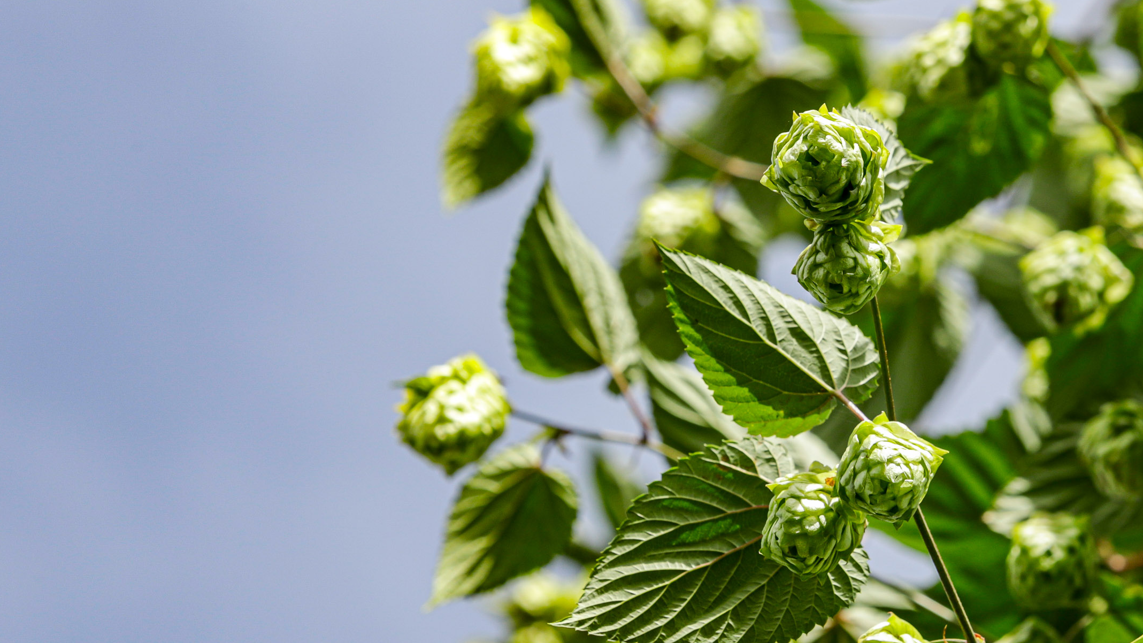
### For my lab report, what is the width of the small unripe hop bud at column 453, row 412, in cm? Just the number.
2.8

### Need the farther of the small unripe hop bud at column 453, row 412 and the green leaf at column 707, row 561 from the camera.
small unripe hop bud

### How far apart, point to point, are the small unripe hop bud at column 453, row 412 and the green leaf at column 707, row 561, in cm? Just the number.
12.7

